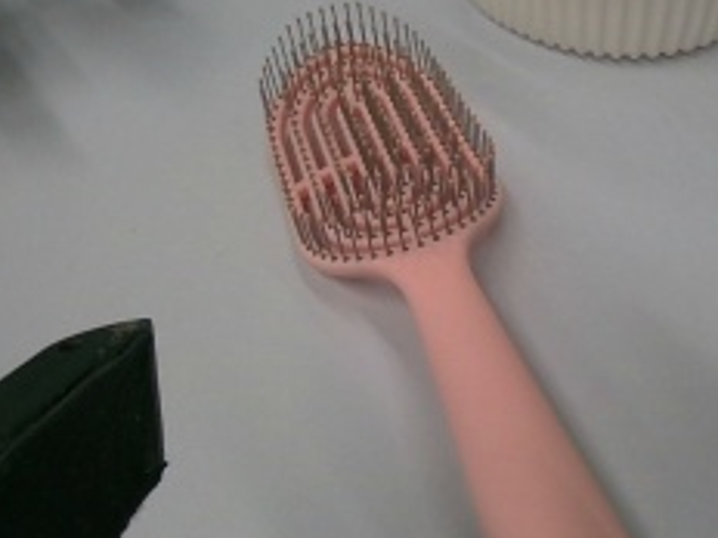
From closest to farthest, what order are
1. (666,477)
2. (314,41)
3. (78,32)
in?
1. (666,477)
2. (314,41)
3. (78,32)

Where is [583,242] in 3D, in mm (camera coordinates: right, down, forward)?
(73, -8, 213)

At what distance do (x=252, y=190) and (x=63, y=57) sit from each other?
0.540 ft

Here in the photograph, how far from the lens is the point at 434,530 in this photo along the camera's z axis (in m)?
0.164

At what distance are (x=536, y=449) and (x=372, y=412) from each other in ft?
0.183

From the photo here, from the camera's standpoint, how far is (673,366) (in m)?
0.178

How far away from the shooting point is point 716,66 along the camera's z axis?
255 millimetres

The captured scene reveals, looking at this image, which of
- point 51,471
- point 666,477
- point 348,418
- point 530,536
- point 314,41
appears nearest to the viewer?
point 51,471

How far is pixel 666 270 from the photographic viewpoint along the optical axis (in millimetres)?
199

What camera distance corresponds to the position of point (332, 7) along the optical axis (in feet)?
1.121

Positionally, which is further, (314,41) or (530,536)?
(314,41)

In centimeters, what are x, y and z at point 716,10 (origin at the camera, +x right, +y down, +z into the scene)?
(13.6, -9.8, 24.6)

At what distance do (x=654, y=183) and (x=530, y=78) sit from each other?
0.249 feet

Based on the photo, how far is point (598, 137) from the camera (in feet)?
0.794

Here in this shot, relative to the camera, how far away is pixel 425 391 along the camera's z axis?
0.190 m

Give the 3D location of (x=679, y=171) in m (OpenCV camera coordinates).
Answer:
(0.111, -0.034, 0.224)

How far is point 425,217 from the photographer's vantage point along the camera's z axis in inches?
8.22

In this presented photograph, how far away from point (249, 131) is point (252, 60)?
5.4cm

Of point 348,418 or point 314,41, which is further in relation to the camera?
point 314,41

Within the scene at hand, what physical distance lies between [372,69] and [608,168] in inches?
3.98

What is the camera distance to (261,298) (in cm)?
22.5

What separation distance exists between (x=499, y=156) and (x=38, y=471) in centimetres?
20.7

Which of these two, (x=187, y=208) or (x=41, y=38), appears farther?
(x=41, y=38)
